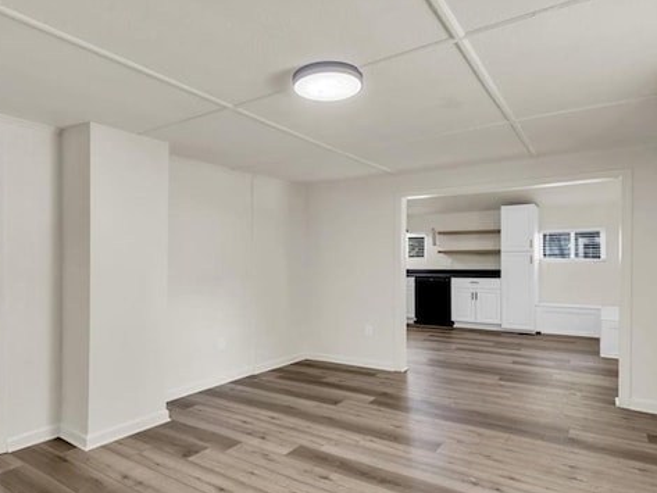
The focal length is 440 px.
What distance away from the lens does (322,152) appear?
12.9ft

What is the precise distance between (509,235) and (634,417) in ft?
15.4

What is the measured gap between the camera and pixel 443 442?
314cm

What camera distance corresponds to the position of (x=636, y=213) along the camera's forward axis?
3.90 m

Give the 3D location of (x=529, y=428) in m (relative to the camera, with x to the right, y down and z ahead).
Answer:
(1.54, 1.40, 3.43)

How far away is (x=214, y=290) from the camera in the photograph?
444 cm

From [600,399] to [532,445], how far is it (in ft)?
4.85

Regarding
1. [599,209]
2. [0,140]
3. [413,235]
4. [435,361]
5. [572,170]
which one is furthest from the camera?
[413,235]

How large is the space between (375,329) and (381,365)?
428mm

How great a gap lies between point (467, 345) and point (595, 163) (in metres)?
3.55

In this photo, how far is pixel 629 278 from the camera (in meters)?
3.91

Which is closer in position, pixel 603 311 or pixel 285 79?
pixel 285 79

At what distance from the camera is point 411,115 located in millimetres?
2967

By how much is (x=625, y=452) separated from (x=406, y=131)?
267 cm

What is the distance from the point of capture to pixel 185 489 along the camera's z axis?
2.41m

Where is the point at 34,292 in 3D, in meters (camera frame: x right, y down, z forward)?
(-2.10, 0.33, 2.98)

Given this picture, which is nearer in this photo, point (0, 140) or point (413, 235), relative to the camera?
point (0, 140)

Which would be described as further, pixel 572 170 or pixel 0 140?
pixel 572 170

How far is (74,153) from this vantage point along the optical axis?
3052 millimetres

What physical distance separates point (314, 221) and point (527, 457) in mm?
3624

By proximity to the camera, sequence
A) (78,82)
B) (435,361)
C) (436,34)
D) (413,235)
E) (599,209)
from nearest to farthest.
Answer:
1. (436,34)
2. (78,82)
3. (435,361)
4. (599,209)
5. (413,235)

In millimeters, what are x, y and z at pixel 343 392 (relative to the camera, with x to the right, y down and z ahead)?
(144, 1446, 4303)

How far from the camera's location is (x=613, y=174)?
3995mm
